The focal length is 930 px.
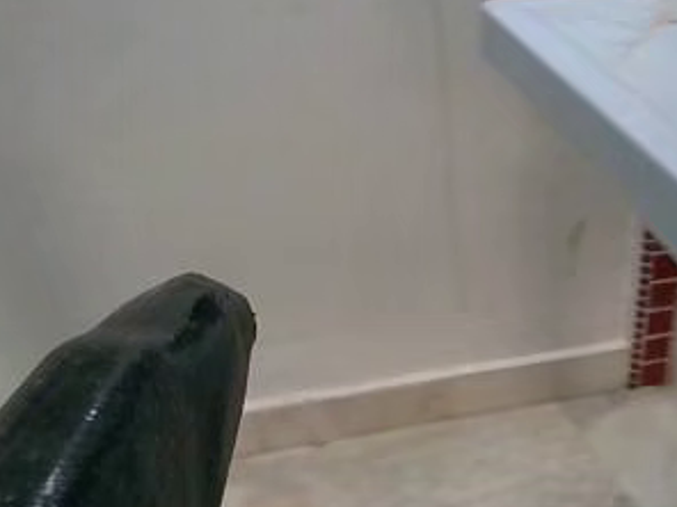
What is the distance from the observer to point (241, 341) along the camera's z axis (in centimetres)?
10.1

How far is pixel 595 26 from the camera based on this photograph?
0.685 m

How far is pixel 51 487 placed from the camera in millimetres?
65

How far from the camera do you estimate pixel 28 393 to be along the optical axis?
73 mm

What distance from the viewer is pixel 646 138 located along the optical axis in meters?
0.490

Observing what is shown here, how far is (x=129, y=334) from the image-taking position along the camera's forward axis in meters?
0.082

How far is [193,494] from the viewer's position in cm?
8.5

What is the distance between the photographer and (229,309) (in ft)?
0.325
